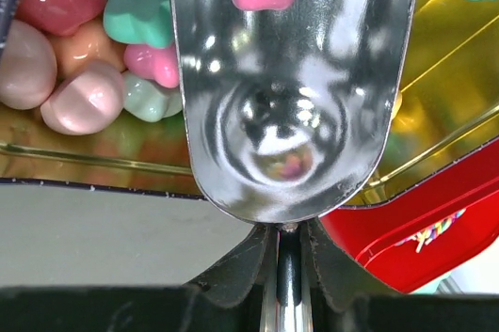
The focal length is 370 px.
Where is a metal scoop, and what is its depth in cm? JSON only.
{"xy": [288, 89], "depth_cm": 10.5}
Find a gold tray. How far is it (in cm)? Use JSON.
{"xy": [490, 64], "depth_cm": 16.3}
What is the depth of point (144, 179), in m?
0.143
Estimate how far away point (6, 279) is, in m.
0.190
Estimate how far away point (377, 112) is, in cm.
11.1
